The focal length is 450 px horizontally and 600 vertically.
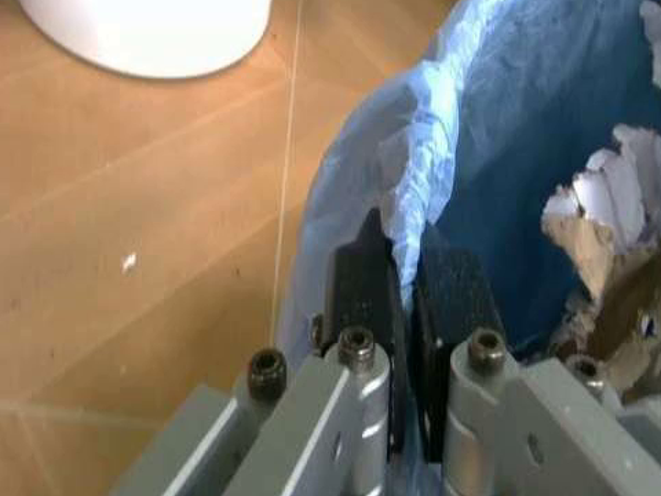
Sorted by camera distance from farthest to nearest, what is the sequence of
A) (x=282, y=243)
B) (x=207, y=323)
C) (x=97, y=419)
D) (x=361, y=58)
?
1. (x=361, y=58)
2. (x=282, y=243)
3. (x=207, y=323)
4. (x=97, y=419)

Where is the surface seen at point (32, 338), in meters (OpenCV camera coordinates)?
(-0.256, 0.058, 0.399)

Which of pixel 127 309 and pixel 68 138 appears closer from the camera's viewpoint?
pixel 127 309

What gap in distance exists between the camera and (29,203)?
454 mm

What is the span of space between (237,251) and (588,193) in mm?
380

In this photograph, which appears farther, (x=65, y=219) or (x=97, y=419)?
(x=65, y=219)

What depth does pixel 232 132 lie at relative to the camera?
56.3 cm

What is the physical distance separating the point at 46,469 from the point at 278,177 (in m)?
0.315

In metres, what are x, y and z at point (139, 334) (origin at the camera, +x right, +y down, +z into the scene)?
(-0.176, 0.060, 0.425)

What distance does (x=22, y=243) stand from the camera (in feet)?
1.428

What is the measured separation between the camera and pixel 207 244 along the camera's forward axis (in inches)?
19.04

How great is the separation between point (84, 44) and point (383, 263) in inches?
21.83

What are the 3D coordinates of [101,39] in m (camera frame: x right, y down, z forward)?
(-0.265, -0.182, 0.529)

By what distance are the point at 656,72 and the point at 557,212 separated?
5.5cm

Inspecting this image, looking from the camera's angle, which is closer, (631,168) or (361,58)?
(631,168)

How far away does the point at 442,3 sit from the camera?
868 millimetres

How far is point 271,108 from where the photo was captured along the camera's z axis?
0.603 meters

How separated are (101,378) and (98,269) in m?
0.084

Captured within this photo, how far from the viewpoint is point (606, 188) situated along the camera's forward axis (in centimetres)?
16.6

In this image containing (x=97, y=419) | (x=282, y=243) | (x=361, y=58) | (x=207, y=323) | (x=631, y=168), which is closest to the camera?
(x=631, y=168)

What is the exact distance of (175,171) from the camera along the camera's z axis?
0.515m

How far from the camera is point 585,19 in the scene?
0.518ft

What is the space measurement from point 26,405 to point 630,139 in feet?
1.437
